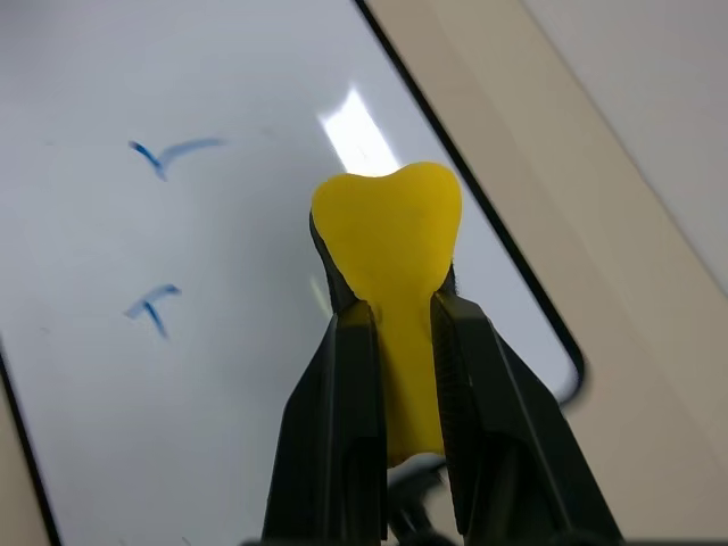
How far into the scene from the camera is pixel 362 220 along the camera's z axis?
105 millimetres

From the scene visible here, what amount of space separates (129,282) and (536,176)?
195 mm

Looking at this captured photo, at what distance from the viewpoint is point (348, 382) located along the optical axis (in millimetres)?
70

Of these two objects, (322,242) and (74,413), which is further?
(74,413)

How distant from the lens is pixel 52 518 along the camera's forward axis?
17.9cm

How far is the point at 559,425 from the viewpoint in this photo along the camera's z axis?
0.064m

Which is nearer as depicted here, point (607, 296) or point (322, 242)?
point (322, 242)

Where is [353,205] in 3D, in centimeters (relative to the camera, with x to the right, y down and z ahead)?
(-0.1, -1.6, 10.5)

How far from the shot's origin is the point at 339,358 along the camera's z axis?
0.241ft

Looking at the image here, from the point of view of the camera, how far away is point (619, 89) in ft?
0.772

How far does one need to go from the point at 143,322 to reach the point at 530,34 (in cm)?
23.9

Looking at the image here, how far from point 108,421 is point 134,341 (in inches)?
1.33

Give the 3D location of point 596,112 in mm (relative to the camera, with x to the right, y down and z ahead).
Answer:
(125, -84, 234)

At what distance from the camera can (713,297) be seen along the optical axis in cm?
22.4

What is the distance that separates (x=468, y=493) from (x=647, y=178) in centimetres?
22.3

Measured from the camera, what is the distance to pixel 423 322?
0.322 feet

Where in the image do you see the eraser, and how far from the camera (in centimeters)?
[389, 233], 10.4 centimeters
